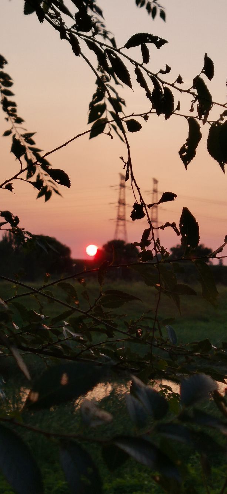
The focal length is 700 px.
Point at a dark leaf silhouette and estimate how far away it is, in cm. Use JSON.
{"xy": [147, 455], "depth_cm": 45.7}
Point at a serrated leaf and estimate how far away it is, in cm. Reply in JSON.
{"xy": [63, 385], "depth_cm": 50.0}
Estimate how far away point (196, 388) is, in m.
0.536
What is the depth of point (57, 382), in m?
0.501
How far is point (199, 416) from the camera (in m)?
0.498
